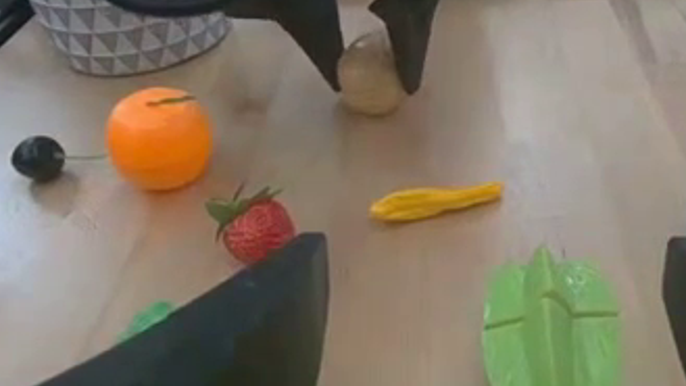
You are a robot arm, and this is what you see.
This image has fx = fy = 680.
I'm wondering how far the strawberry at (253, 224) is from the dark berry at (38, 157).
15 cm

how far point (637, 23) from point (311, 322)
45 cm

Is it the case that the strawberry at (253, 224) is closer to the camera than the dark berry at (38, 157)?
yes

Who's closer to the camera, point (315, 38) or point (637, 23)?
point (315, 38)

